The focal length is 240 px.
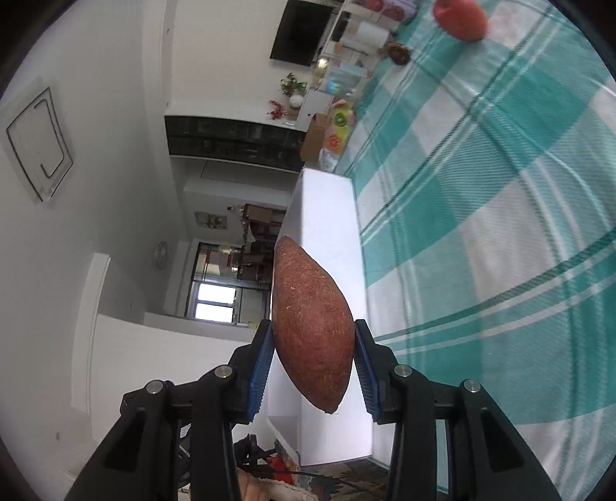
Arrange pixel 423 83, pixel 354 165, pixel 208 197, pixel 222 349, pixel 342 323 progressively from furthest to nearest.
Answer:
1. pixel 208 197
2. pixel 222 349
3. pixel 354 165
4. pixel 423 83
5. pixel 342 323

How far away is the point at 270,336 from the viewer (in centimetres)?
10.8

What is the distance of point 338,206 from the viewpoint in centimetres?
39.7

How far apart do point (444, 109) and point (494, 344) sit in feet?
0.822

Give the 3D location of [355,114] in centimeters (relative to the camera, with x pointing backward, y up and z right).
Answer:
(-45.6, 34.3, 9.8)

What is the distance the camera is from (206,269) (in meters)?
5.421

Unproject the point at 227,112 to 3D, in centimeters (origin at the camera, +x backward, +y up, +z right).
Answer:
(-254.6, 204.4, -112.8)

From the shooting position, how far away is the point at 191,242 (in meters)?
5.415

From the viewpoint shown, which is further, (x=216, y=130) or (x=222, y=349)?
(x=216, y=130)

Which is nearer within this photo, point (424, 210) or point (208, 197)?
point (424, 210)

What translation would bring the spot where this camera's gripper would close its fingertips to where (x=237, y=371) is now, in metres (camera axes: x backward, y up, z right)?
(0.051, -0.002, -0.028)

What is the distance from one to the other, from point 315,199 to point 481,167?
27.2 cm

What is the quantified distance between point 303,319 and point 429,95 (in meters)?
0.315

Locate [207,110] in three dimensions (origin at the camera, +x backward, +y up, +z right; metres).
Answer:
(-2.481, 2.090, -1.418)

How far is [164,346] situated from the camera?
1.712m

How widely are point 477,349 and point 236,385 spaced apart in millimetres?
178

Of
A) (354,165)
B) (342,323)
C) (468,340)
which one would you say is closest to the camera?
(342,323)

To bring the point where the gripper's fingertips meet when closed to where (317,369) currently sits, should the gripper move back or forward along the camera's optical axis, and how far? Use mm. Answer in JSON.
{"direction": "back", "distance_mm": 34}

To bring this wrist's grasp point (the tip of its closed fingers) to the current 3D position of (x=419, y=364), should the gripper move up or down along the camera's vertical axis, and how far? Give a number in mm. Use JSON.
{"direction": "down", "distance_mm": 66}

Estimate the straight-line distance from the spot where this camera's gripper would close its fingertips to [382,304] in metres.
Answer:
0.196

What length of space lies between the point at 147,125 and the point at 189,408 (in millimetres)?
3414

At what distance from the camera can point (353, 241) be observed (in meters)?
0.374

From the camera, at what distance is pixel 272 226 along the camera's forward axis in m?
4.538

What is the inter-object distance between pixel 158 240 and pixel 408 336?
4.572 m

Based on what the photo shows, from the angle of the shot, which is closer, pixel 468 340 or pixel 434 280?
pixel 468 340

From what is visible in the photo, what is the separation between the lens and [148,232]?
3.193 m

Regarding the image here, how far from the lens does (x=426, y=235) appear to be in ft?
0.774
